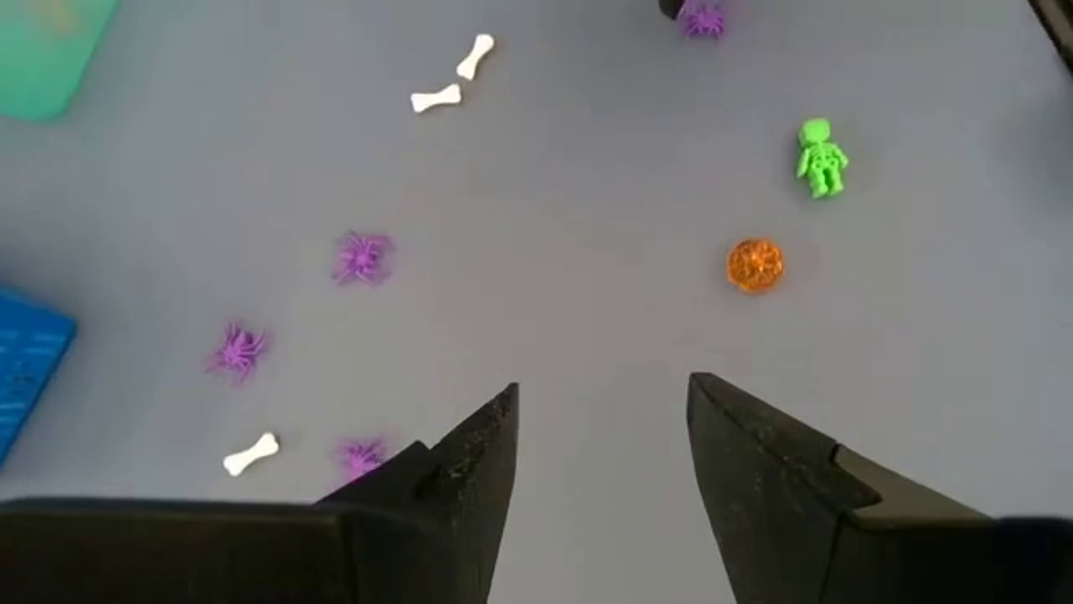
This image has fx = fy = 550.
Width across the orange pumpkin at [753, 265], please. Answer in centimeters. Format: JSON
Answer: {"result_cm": 2.3}
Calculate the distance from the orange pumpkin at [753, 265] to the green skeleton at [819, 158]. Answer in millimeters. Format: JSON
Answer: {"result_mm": 57}
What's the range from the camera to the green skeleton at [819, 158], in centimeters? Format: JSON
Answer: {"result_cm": 23.7}
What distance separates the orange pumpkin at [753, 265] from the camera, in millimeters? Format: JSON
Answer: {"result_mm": 231}
